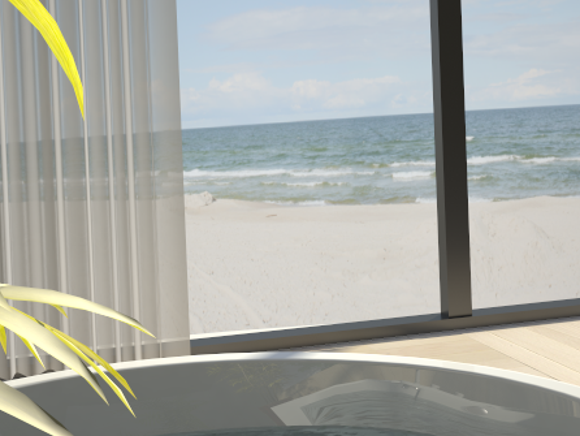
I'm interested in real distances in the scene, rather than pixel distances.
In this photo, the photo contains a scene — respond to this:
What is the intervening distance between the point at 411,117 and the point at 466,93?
2.39 feet

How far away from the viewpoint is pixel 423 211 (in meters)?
14.1

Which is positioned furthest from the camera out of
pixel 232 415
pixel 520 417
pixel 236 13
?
pixel 236 13

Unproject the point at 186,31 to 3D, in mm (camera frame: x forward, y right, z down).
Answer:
(13409, -1219, -2187)

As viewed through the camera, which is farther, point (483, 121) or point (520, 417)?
point (483, 121)

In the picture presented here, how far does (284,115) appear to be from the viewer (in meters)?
13.7

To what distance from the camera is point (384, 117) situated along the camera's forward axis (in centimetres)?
1389

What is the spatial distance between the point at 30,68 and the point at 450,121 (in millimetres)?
1226

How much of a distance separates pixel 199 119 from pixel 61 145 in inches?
420

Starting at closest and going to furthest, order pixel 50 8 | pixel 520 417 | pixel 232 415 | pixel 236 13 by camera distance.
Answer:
pixel 520 417
pixel 232 415
pixel 50 8
pixel 236 13

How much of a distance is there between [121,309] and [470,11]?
11387 millimetres

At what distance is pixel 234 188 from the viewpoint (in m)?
13.8

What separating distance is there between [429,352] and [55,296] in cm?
220

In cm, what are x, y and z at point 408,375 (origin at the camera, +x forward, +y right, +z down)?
(246, 25, 33)

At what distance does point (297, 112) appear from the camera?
1377 cm

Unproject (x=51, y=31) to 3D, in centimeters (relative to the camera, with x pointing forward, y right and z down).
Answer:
(52, -11, -8)

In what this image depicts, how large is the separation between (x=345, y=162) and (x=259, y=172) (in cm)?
105

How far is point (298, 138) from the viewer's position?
544 inches

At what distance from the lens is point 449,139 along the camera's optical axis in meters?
3.37

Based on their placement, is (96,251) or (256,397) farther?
(96,251)

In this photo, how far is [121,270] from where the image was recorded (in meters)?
3.04

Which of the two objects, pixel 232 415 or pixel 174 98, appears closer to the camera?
pixel 232 415

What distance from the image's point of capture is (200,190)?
13.7 meters
